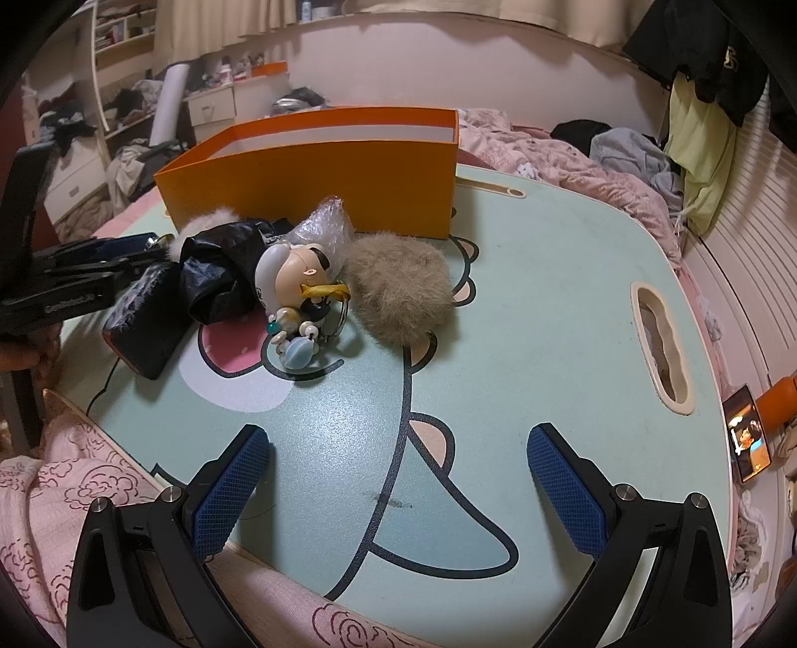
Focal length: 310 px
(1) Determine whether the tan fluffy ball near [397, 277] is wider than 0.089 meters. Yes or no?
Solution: no
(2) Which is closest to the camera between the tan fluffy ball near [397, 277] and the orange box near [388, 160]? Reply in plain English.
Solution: Comparing the tan fluffy ball near [397, 277] with the orange box near [388, 160], the nearer to the camera is the tan fluffy ball.
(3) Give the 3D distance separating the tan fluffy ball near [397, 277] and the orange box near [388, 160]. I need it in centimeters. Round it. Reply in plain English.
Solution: Between the tan fluffy ball near [397, 277] and the orange box near [388, 160], the distance is 8 centimeters.
